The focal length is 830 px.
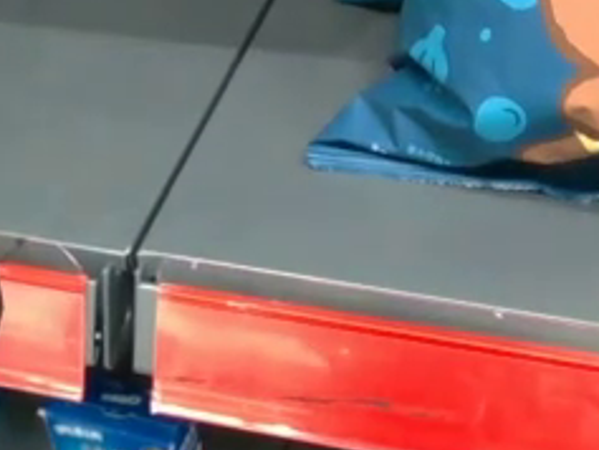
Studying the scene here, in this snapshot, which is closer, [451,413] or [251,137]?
[451,413]

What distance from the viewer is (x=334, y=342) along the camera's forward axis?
0.775ft

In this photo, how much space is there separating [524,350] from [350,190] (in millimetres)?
81

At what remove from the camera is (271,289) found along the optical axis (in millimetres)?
245

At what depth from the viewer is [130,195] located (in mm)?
273

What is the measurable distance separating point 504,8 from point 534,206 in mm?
66

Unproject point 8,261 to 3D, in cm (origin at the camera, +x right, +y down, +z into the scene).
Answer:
(-9.3, 1.2, 26.0)

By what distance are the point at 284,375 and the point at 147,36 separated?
0.611 ft

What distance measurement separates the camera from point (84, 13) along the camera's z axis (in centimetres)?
38.2

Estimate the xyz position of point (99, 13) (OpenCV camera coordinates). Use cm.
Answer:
(-9.1, -9.5, 38.2)

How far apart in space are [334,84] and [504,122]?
0.324 ft

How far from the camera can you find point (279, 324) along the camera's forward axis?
0.238 m

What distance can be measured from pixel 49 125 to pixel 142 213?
6.8 centimetres

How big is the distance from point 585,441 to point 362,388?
0.207 feet

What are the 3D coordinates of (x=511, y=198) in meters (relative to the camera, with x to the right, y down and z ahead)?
(0.069, -0.008, 0.277)

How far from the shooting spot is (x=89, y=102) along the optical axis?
1.051ft

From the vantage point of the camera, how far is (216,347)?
0.245 meters

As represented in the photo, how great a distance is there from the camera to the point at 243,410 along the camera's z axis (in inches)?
9.75

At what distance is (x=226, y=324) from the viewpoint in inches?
9.53
